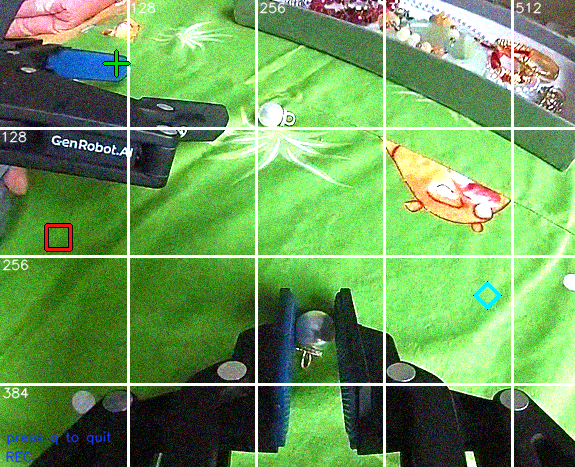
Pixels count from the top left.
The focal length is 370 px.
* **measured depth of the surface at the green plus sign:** 8 inches.
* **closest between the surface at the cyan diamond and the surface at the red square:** The surface at the cyan diamond.
